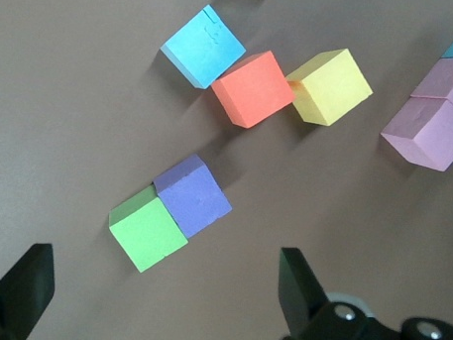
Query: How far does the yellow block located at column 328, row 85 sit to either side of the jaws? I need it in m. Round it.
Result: Right: 0.16 metres
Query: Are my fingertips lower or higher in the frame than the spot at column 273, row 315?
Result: Higher
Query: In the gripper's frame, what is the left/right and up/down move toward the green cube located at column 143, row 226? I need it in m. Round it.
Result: Left: 0.04 metres, down: 0.07 metres
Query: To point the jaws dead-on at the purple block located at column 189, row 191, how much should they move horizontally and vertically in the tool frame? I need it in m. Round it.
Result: Right: 0.01 metres, down: 0.03 metres
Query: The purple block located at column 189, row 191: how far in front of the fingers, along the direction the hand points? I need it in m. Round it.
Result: 0.23 metres
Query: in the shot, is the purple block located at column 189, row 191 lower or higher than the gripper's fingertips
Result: Higher
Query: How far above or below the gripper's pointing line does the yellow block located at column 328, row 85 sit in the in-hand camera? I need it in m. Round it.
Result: Up: 0.08 metres
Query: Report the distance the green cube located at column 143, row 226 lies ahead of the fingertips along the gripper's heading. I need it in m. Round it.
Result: 0.23 metres
